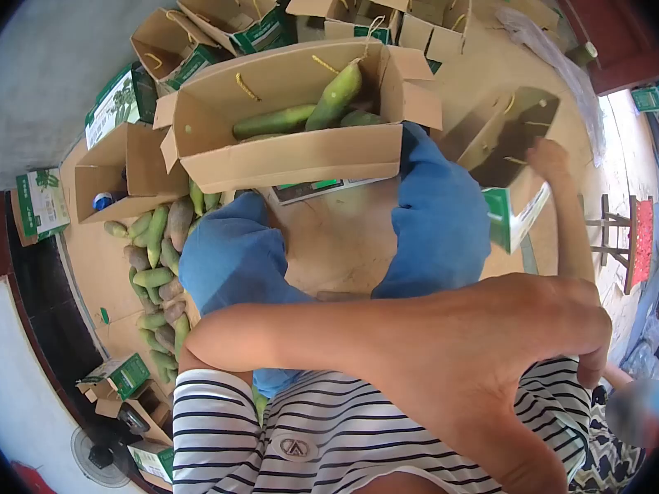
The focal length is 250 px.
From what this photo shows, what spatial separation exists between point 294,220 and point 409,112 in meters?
0.471

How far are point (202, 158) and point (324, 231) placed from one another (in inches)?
16.83

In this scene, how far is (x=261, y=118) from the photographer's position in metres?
0.518

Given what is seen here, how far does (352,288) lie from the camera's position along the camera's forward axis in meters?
0.734

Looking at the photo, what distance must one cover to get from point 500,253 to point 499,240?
202 mm

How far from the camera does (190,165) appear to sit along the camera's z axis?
1.160ft

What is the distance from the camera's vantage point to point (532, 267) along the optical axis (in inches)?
26.06

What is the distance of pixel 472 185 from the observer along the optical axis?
0.269m

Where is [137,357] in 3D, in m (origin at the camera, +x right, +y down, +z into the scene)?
(-0.946, 0.556, 0.895)

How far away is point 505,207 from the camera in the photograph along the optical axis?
40.4 cm

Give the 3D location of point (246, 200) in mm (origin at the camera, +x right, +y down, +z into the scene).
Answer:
(-164, -92, 476)

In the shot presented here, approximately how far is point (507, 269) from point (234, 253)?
31.54 inches

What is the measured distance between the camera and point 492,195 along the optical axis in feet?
1.281

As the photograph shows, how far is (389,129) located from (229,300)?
0.299 meters

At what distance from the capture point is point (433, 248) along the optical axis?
26.0cm

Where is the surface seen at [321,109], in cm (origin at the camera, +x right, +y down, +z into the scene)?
(-1.4, -26.0, 42.8)

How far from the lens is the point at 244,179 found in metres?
0.394
